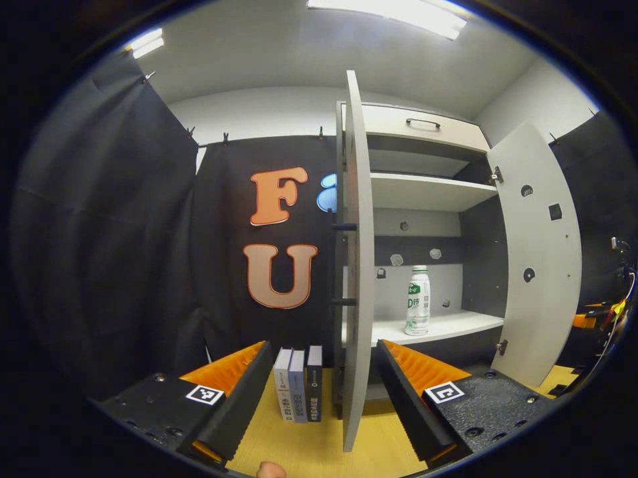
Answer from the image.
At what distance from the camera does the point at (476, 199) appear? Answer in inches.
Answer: about 22.2 inches
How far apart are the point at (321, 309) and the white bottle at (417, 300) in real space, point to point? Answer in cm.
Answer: about 45.6 centimeters
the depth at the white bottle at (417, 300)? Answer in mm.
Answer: about 452 millimeters
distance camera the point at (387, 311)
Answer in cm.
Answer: about 68.9 centimeters
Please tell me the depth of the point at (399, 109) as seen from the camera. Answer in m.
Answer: about 0.543 meters
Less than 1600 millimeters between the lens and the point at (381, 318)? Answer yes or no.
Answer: yes
